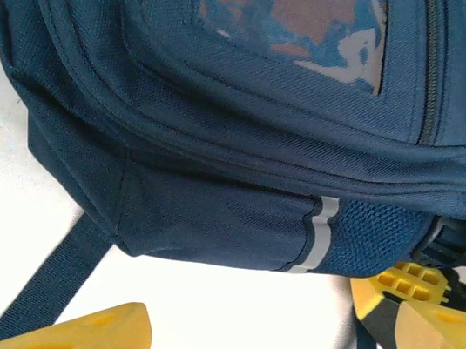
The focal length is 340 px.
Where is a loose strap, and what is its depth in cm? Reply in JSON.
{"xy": [50, 280], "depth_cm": 19.0}
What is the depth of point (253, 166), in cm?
13.2
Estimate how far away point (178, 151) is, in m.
0.12
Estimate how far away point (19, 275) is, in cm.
18.6
